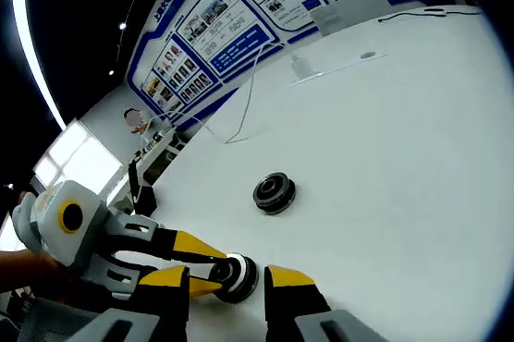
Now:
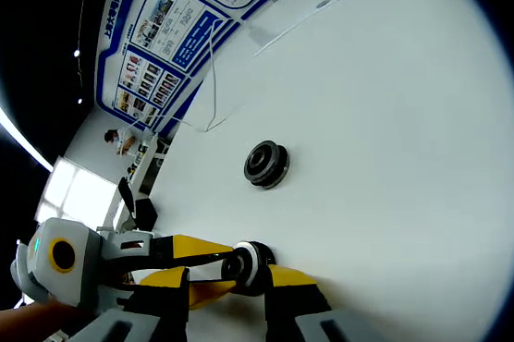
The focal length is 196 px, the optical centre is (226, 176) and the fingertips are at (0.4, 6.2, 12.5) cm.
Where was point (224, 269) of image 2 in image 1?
[213, 271]
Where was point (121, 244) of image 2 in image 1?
[126, 224]
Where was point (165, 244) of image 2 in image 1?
[168, 236]
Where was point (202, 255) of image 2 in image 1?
[199, 255]
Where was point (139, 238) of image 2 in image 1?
[145, 224]
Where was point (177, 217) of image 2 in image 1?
[178, 214]
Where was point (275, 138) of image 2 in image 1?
[286, 171]
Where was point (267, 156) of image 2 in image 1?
[277, 186]
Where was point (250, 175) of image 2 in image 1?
[258, 198]
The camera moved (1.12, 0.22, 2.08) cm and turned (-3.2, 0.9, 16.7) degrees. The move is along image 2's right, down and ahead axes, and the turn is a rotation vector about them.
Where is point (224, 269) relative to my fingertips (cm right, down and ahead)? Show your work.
In image 1: (213, 271)
Lens distortion: too large to triangulate
Depth ≈ 13.8 cm
Right of the camera ≈ -0.2 cm
Down from the camera ≈ 7.1 cm
Offset = (right, down, depth) - fingertips = (-0.2, 7.1, 13.8) - (0.4, 6.2, 12.5) = (-0.6, 0.9, 1.3) cm
Would the fingertips close on that exact spot? maybe
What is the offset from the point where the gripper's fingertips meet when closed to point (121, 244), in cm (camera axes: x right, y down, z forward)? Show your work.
In image 1: (126, 224)
Lens distortion: too large to triangulate
Depth ≈ 15.0 cm
Right of the camera ≈ -9.4 cm
Down from the camera ≈ 6.1 cm
Offset = (right, down, depth) - fingertips = (-9.4, 6.1, 15.0) - (0.4, 6.2, 12.5) = (-9.8, -0.1, 2.5) cm
Would the fingertips close on that exact spot? no
